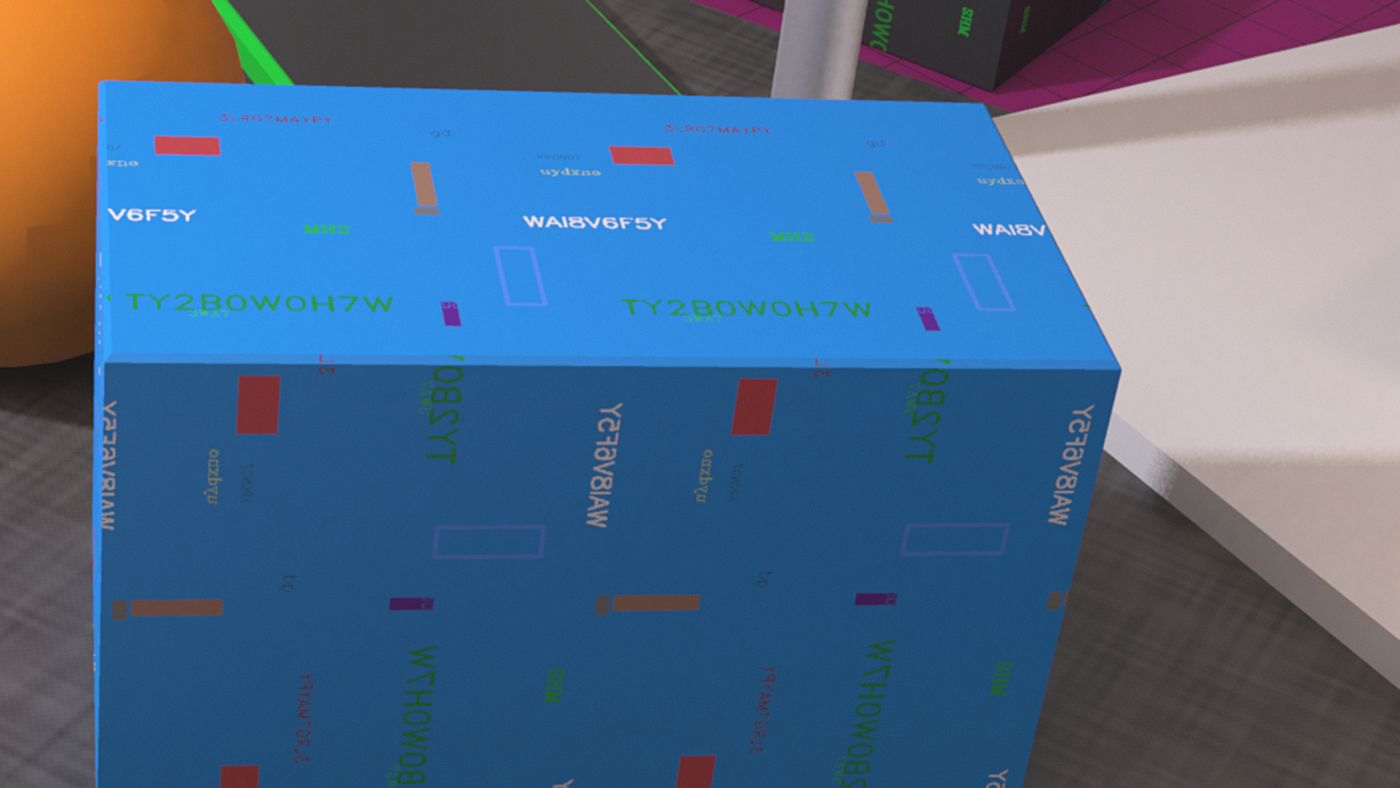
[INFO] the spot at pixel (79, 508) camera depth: 42.9 cm
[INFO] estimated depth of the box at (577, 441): 35.0 cm
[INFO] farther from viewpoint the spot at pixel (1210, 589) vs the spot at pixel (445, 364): the spot at pixel (1210, 589)
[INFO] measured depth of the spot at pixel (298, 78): 52.7 cm
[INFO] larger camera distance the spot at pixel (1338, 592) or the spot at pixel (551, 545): the spot at pixel (1338, 592)
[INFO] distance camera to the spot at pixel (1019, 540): 37.0 cm
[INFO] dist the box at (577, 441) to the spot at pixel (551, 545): 1.5 cm
